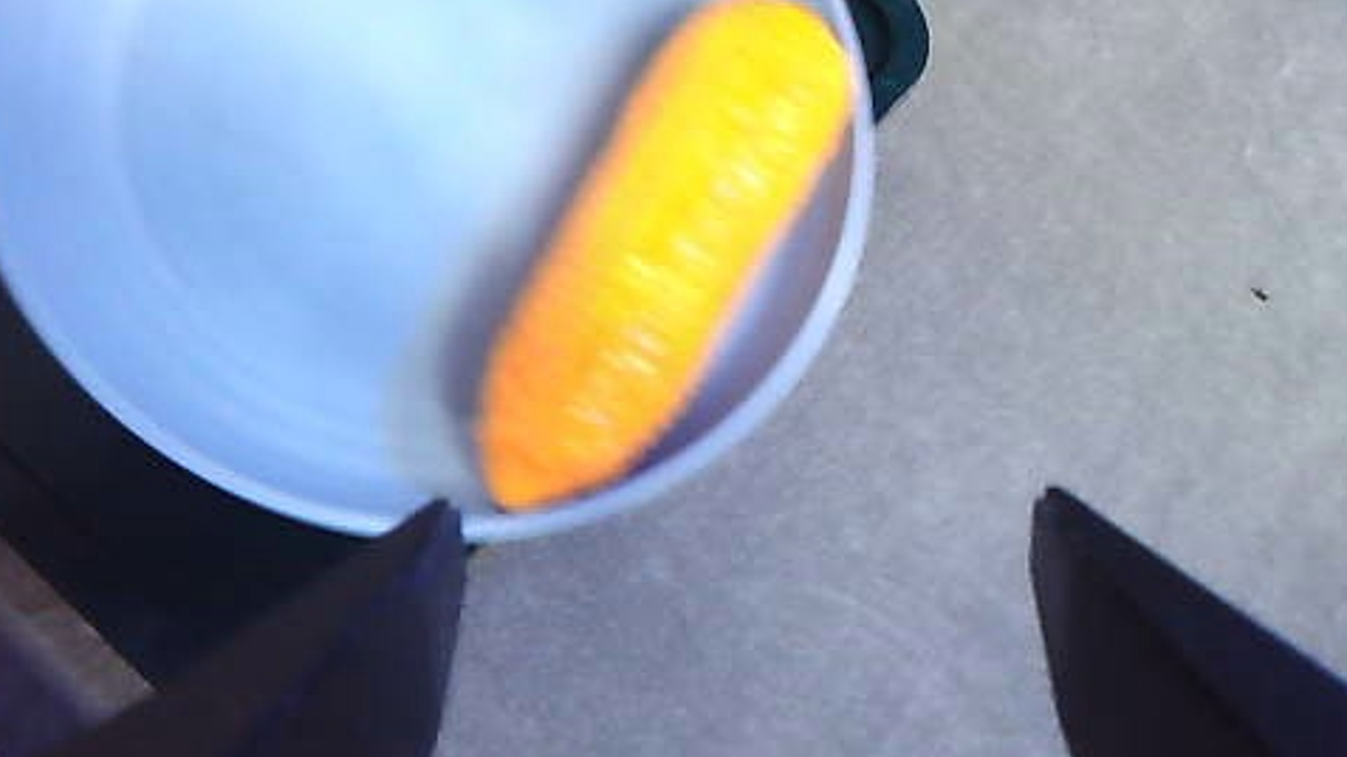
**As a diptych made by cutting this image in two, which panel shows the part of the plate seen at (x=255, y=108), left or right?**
left

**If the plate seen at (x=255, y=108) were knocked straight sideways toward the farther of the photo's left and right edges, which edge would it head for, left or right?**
right

